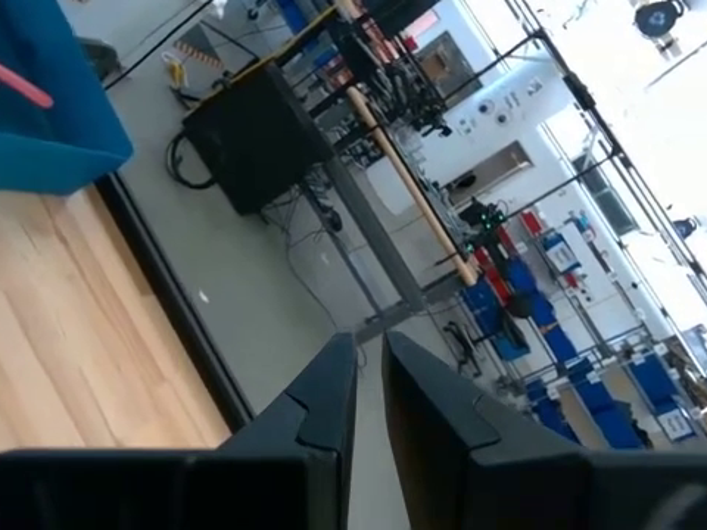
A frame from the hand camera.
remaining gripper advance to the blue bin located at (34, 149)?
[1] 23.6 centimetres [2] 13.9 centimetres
[1] 23.6 centimetres
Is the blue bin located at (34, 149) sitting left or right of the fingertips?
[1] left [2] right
[1] left
